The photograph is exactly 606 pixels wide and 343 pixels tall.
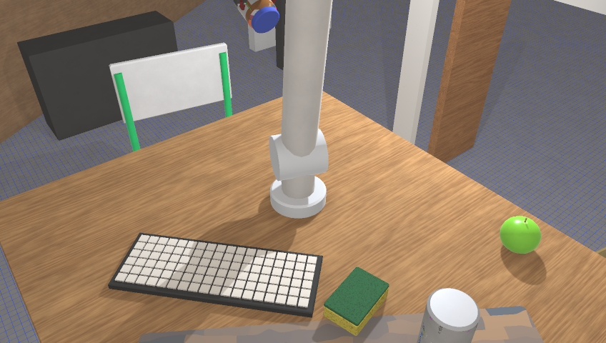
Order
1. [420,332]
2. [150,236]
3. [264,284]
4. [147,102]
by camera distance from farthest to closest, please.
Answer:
1. [147,102]
2. [150,236]
3. [264,284]
4. [420,332]

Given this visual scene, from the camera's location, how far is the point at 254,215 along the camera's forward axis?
39.75 inches

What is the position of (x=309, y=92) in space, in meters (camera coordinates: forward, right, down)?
(0.815, 0.010, -0.131)

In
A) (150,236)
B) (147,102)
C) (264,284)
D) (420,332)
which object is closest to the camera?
(420,332)

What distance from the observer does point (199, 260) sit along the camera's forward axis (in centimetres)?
88.9

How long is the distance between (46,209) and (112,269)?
24.6 centimetres

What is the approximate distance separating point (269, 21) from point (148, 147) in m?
0.422

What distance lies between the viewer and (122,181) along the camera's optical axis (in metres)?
1.097

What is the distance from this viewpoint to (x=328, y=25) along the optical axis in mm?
743

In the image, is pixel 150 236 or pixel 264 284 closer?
pixel 264 284

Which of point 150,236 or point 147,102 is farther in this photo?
point 147,102

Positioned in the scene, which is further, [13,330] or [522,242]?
[13,330]

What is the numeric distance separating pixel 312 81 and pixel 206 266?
37.8 cm

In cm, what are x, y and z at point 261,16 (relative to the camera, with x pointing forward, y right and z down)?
(108.0, -9.0, -34.1)

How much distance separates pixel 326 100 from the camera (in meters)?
1.389

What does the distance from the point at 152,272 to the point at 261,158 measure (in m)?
0.403

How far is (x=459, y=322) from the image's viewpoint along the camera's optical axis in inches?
26.66

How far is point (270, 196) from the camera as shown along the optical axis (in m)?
1.027

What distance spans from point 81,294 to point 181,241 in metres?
0.190

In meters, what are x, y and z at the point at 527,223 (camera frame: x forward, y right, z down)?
(0.900, 0.410, 0.095)

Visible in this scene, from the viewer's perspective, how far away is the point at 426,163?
1.154 m

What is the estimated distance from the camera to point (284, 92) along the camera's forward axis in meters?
0.838

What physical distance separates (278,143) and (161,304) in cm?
35.0
